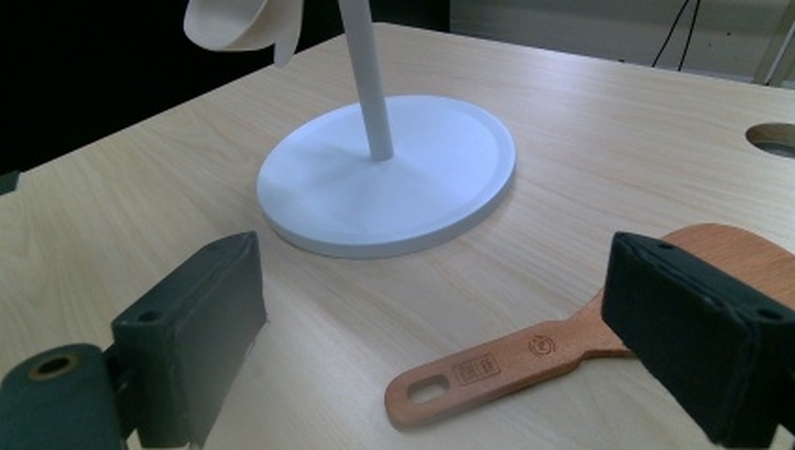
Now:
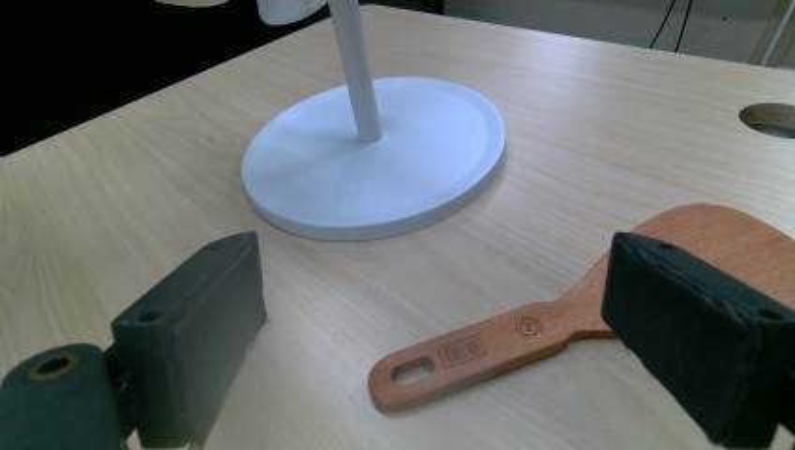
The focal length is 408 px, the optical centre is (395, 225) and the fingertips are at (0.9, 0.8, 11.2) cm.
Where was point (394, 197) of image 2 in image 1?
[407, 215]
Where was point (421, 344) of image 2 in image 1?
[437, 361]
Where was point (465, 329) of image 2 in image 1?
[479, 347]
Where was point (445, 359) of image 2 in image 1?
[460, 376]
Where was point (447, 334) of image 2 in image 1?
[461, 352]
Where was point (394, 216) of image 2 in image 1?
[408, 234]
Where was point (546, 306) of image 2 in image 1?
[558, 325]
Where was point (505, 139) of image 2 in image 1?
[515, 158]
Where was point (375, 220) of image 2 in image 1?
[389, 238]
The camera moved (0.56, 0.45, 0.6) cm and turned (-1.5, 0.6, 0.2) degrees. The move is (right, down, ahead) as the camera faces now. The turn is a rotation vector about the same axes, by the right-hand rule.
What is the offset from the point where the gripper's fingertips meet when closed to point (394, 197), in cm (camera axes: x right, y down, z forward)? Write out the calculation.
Same point in image 1: (407, 215)
Lens distortion: small
Without the rotation = (407, 215) rotated by (1.5, -0.6, -0.2) degrees = (403, 204)
Parallax in x = 403 - 394 = 9 px, too small to triangulate
Estimated depth ≈ 26.4 cm
Right of the camera = (x - centre x) * depth / focal length = (394 - 395) * 26.4 / 408 = -0.1 cm
Down from the camera = (y - centre y) * depth / focal length = (197 - 225) * 26.4 / 408 = -1.8 cm
Offset = (right, down, depth) - fingertips = (-0.1, -1.8, 26.4) - (0.9, 0.8, 11.2) = (-1.0, -2.6, 15.2) cm
If I closed now, would that point be between the fingertips? no
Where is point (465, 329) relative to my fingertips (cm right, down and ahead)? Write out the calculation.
Same point in image 1: (479, 347)
Lens distortion: small
Without the rotation = (479, 347) rotated by (1.5, -0.6, -0.2) degrees = (474, 335)
Parallax in x = 474 - 465 = 9 px, too small to triangulate
Estimated depth ≈ 18.9 cm
Right of the camera = (x - centre x) * depth / focal length = (465 - 395) * 18.9 / 408 = 3.2 cm
Down from the camera = (y - centre y) * depth / focal length = (329 - 225) * 18.9 / 408 = 4.8 cm
Offset = (right, down, depth) - fingertips = (3.2, 4.8, 18.9) - (0.9, 0.8, 11.2) = (2.3, 4.0, 7.7) cm
If I closed now, would that point be between the fingertips? no
